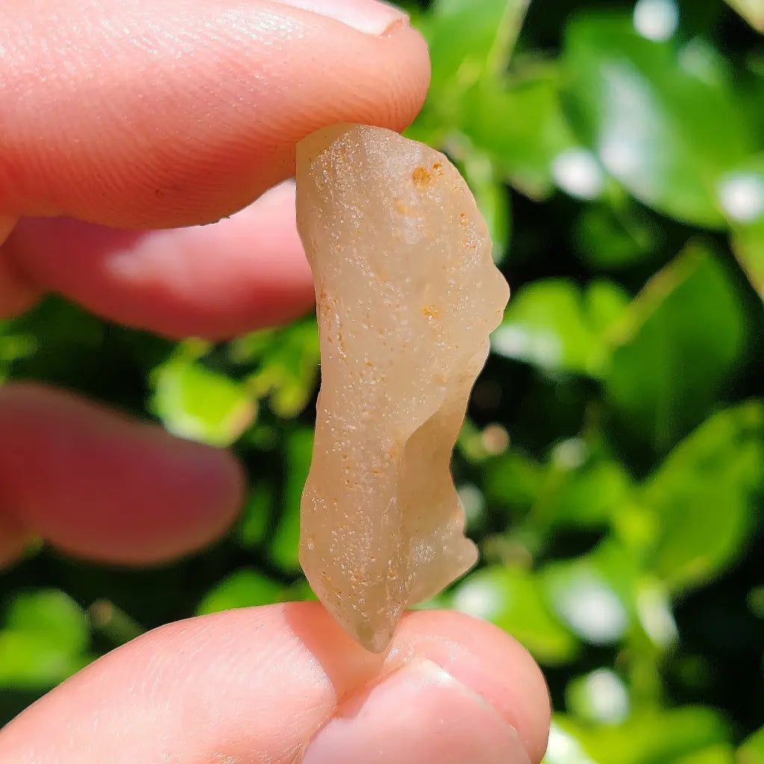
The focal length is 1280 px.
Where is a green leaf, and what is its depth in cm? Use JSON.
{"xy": [655, 115], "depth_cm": 20.4}
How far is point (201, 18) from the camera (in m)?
0.161
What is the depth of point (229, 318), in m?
0.218
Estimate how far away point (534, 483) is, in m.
0.200
